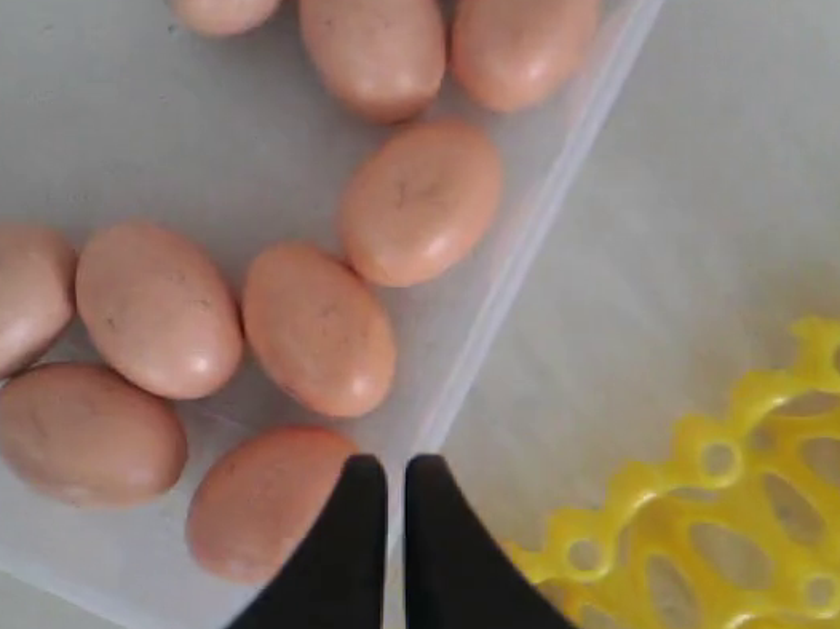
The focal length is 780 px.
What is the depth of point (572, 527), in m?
0.277
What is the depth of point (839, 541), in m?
0.276
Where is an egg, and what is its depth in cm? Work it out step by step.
Position in the image: (269, 502)
Opposite edges: (211, 572), (307, 427)
Size in the image = √((307 - 211)² + (572 - 427)²) = 174 px
True size ≈ 5.0 cm
Depth = focal length · true size / size in the image = 780 · 5.0 / 174 = 22.4 cm
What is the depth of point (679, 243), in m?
0.278
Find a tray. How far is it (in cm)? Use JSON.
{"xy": [666, 502], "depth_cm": 27.8}
